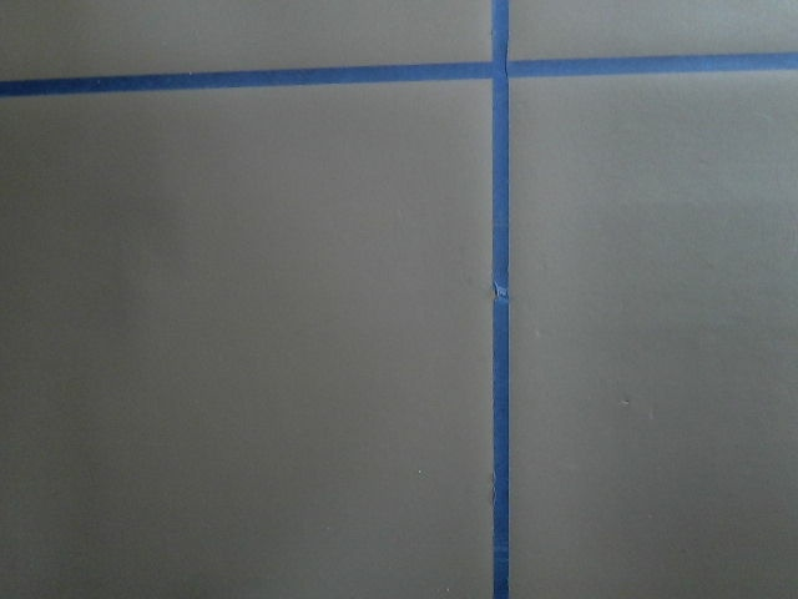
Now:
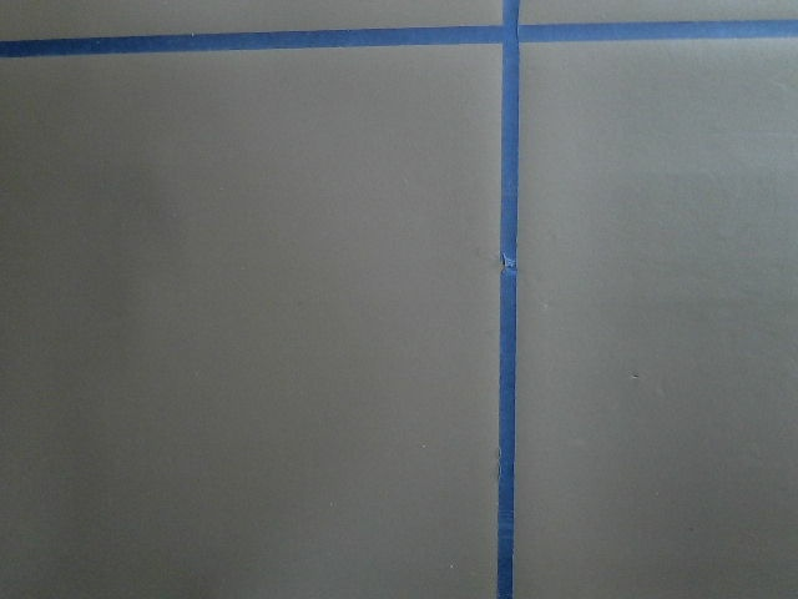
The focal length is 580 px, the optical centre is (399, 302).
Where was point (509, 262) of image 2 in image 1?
[501, 291]
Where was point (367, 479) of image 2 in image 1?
[364, 505]
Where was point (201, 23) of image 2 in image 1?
[198, 61]
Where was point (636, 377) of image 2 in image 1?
[627, 403]
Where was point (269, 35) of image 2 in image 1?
[265, 73]
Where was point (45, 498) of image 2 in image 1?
[50, 524]
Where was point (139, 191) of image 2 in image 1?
[139, 225]
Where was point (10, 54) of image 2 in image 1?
[13, 93]
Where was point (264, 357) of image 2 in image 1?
[263, 386]
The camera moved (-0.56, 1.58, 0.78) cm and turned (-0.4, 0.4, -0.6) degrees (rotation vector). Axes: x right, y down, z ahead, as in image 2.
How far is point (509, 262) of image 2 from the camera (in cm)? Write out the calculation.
Match in image 1: (501, 291)
Lens distortion: small
Corrected for the turn = (501, 291) rotated by (0.4, -0.4, 0.6) degrees = (497, 288)
Shift in y = 288 - 262 = 26 px
Pixels from centre = 288 - 302 = -14 px
Depth = (focal length * move down - pixels from centre * move ahead) / shift = (580 * 1.58 - (-14) * 0.78) / 26 = (916.4 - (-10.92)) / 26 = 927.32 / 26 = 35.7 cm
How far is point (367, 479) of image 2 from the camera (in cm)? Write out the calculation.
Match in image 1: (364, 505)
Lens distortion: small
Corrected for the turn = (364, 505) rotated by (0.4, -0.4, 0.6) degrees = (358, 500)
Shift in y = 500 - 479 = 21 px
Pixels from centre = 500 - 302 = 198 px
Depth = (focal length * move down - pixels from centre * move ahead) / shift = (580 * 1.58 - 198 * 0.78) / 21 = (916.4 - 154.44) / 21 = 761.96 / 21 = 36.3 cm
